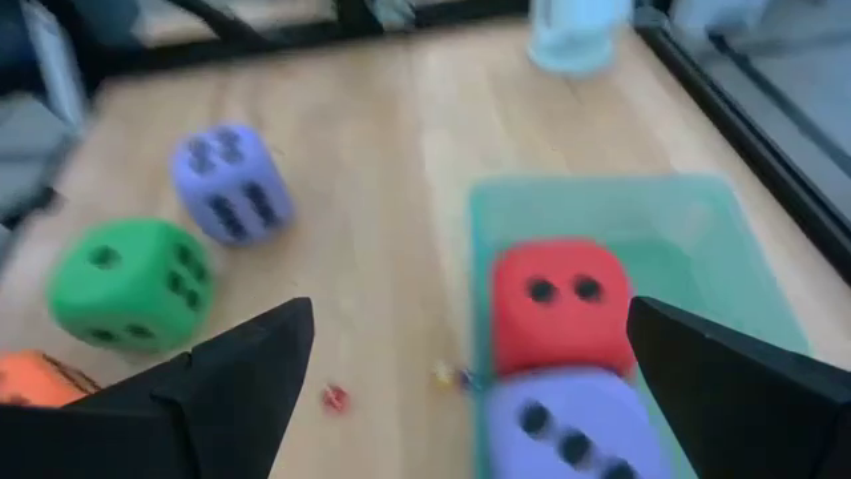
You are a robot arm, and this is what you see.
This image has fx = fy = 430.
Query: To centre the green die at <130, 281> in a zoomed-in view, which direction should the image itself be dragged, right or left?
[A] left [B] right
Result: B
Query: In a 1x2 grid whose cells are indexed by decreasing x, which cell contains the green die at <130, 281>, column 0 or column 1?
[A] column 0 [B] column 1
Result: B
